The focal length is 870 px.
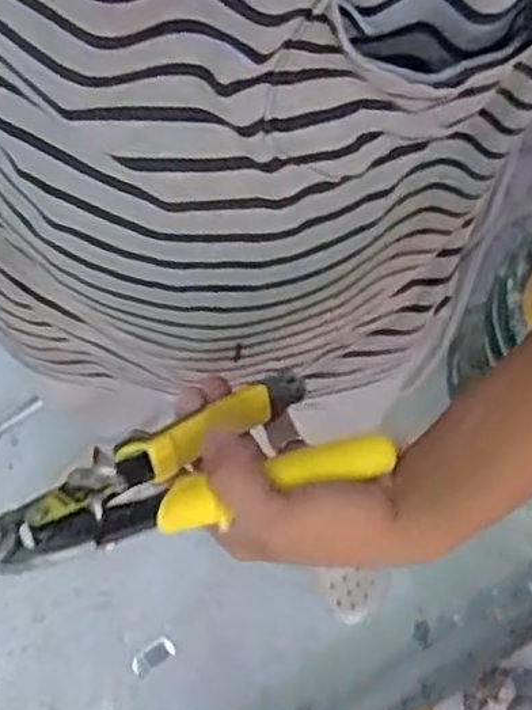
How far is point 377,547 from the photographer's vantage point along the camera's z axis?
0.403m

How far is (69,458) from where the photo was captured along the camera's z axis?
133.1 cm

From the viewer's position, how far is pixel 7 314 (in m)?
0.580

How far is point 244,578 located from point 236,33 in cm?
112.6

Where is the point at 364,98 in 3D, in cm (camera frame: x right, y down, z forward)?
(3.7, -9.9, 35.4)

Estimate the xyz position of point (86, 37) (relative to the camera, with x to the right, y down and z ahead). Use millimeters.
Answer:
(-64, -111, 308)

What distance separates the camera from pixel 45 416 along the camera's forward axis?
136.2cm

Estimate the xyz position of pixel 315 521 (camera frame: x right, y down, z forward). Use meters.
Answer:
(0.022, 0.077, 0.398)

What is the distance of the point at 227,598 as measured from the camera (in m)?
1.324

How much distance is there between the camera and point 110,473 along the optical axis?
0.425 meters

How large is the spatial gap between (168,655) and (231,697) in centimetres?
11.1

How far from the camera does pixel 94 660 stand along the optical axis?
49.78 inches

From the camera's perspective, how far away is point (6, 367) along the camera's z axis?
1.396 m

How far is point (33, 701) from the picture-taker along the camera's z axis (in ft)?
4.039
